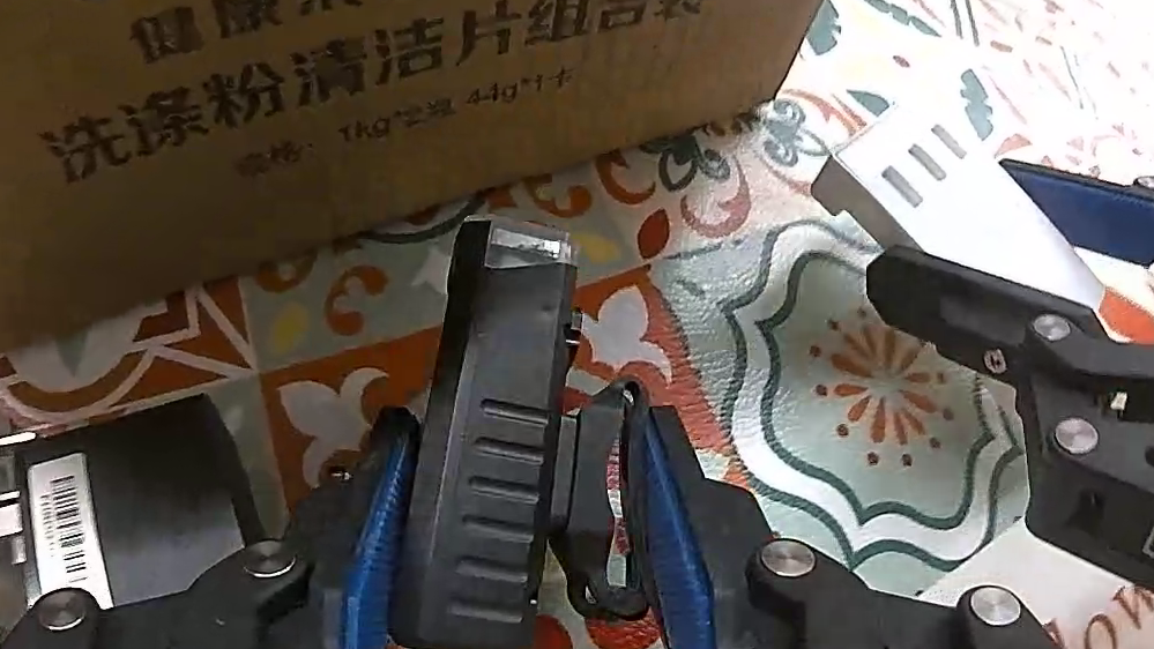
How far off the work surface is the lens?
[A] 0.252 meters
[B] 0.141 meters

[B]

